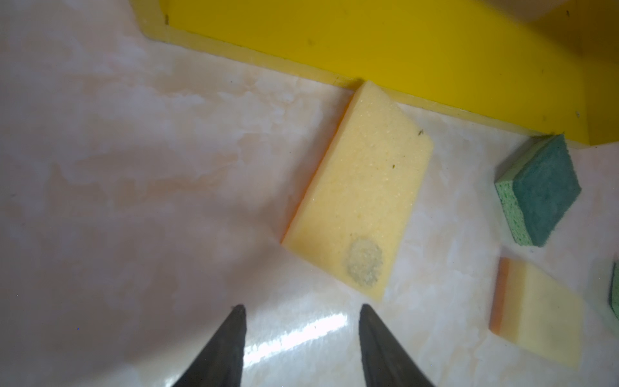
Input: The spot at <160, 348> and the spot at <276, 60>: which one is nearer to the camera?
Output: spot at <160, 348>
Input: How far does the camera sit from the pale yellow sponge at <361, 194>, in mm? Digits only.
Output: 132
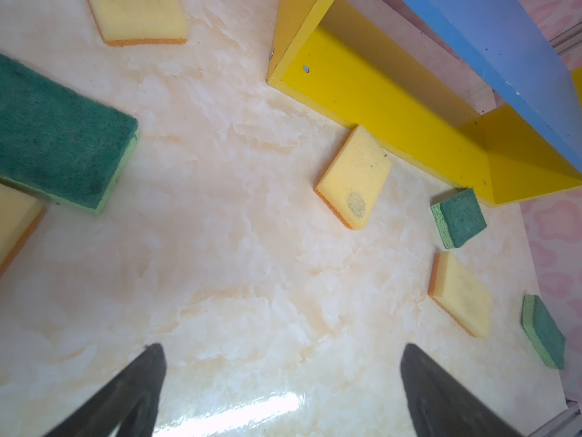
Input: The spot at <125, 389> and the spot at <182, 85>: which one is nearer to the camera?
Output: spot at <125, 389>
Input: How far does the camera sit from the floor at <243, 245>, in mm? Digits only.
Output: 225
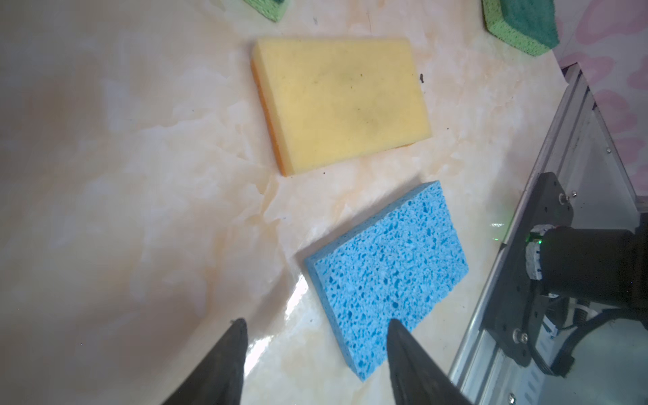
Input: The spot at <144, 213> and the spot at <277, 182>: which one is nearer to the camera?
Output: spot at <144, 213>
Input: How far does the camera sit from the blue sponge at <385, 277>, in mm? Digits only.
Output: 151
